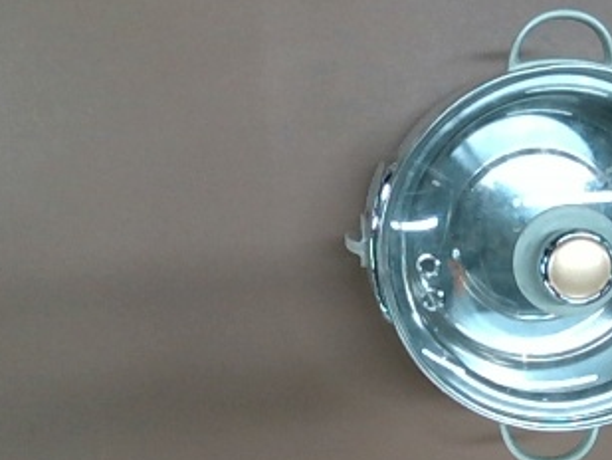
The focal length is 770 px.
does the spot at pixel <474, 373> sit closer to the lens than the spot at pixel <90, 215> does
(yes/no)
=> yes
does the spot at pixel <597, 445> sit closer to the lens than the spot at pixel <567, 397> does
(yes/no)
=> no
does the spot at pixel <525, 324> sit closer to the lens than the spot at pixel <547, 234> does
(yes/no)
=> no
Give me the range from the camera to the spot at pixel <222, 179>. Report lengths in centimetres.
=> 63.6
